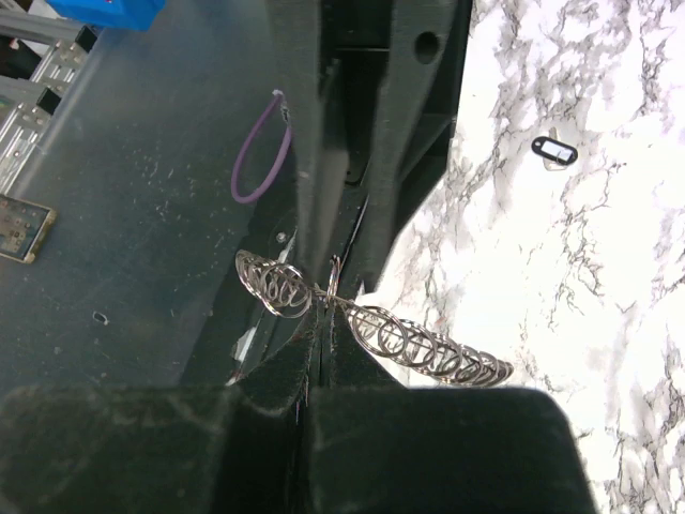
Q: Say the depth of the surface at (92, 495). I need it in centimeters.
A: 2.9 cm
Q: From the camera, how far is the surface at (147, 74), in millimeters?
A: 613 mm
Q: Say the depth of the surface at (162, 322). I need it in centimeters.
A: 48.9 cm
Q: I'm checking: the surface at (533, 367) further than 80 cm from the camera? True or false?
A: false
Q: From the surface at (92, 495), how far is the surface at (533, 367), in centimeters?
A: 42.8 cm
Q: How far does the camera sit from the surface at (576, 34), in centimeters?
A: 49.4 cm
